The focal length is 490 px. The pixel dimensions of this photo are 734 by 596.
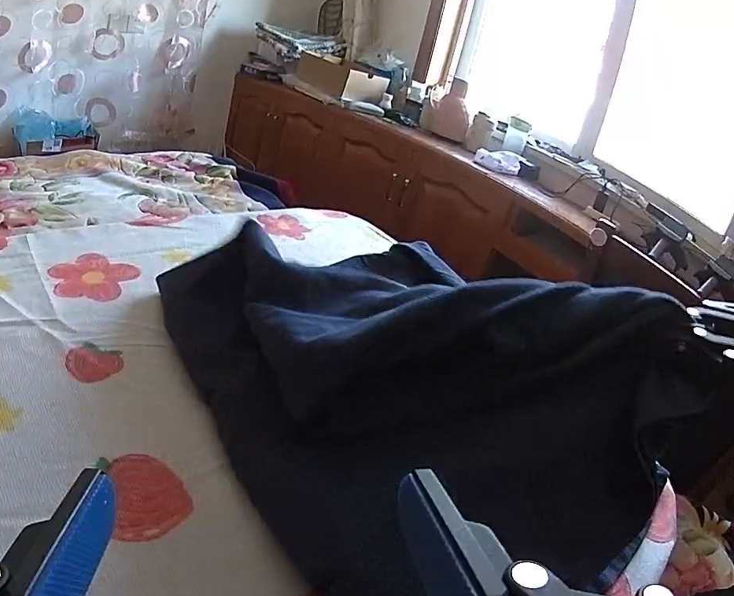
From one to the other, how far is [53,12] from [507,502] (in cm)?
215.5

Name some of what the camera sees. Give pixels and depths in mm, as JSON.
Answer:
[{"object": "navy blue garment", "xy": [426, 371], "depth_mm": 244}, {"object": "wooden sideboard", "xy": [426, 182], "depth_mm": 1590}]

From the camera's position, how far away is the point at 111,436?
202 millimetres

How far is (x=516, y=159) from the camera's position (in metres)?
1.566

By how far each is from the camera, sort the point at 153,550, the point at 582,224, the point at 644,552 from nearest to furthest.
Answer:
the point at 153,550 < the point at 644,552 < the point at 582,224

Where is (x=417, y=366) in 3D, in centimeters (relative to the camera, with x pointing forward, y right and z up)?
(24.3, 2.6, -3.4)

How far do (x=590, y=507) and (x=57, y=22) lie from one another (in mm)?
2183

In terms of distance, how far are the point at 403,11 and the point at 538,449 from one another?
2.189 metres

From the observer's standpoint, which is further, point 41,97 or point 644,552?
point 41,97

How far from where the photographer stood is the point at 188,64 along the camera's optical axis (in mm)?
1928

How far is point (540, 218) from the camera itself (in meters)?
1.334

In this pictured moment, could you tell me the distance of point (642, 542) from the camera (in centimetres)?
26.0

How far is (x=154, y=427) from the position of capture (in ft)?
0.717

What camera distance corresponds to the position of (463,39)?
6.083 feet

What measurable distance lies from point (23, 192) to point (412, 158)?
1.202m

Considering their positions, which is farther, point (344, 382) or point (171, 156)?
point (171, 156)

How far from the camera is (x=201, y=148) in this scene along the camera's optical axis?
7.224ft

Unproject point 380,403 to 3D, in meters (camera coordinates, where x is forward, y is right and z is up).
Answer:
(0.237, 0.007, -0.052)
